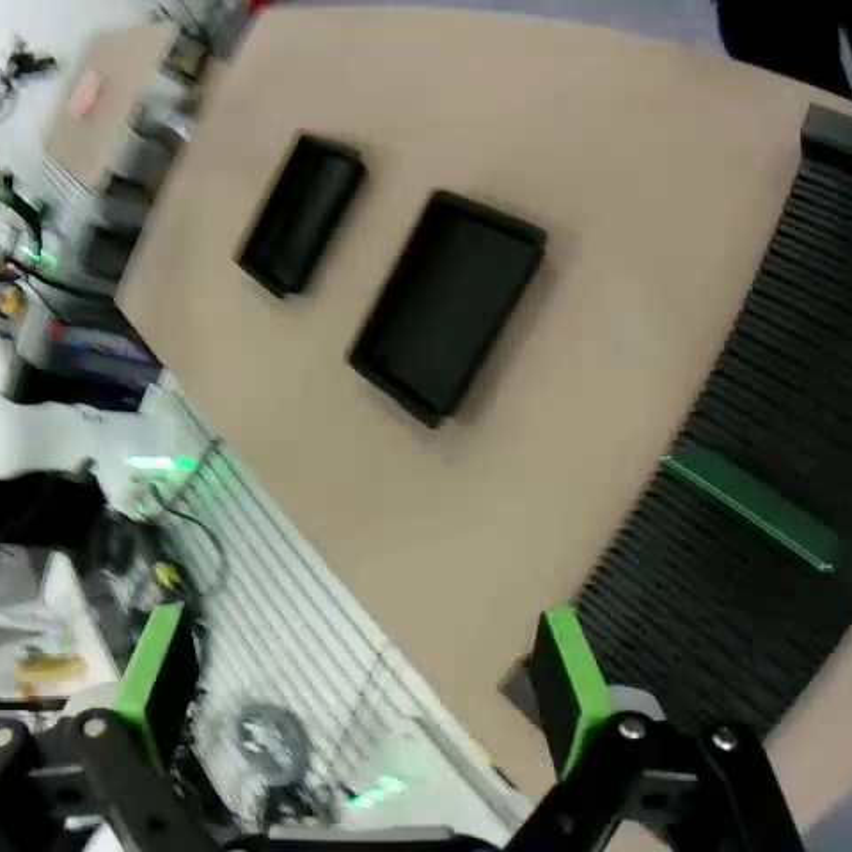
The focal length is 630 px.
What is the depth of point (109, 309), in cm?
234.3
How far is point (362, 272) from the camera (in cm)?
65.9
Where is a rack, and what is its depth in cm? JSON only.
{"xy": [836, 355], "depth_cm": 32.2}
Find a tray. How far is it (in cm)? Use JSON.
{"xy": [448, 300], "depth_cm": 57.3}
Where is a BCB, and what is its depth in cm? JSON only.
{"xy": [744, 506], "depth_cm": 33.6}
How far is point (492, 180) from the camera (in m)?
0.555
